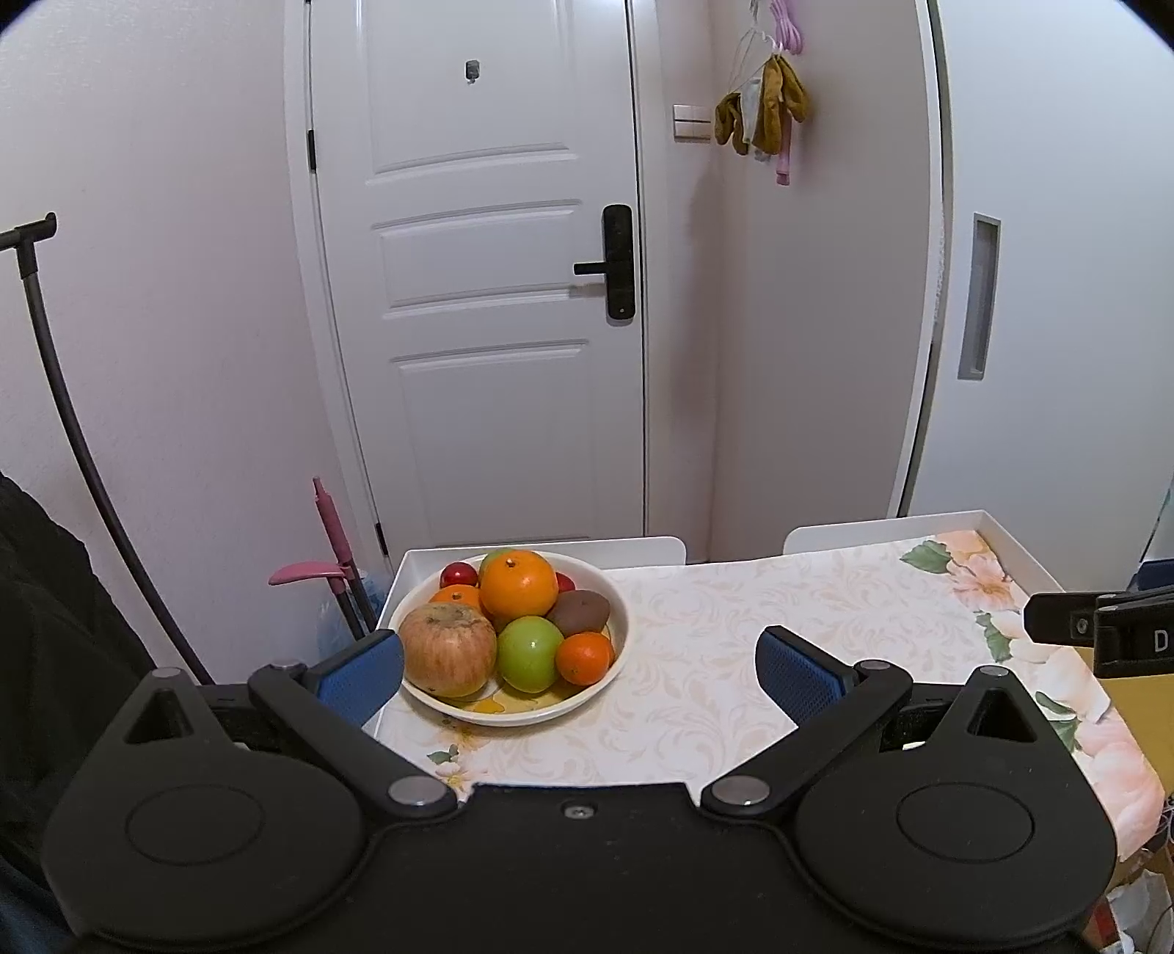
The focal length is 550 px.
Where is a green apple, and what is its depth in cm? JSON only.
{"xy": [527, 643], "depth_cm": 37.9}
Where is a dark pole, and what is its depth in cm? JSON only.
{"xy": [132, 561], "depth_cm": 39.5}
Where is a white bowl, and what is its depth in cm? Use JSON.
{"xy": [588, 577], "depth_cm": 48.9}
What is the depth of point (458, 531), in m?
1.520
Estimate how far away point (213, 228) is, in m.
0.743
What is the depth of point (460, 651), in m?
0.349
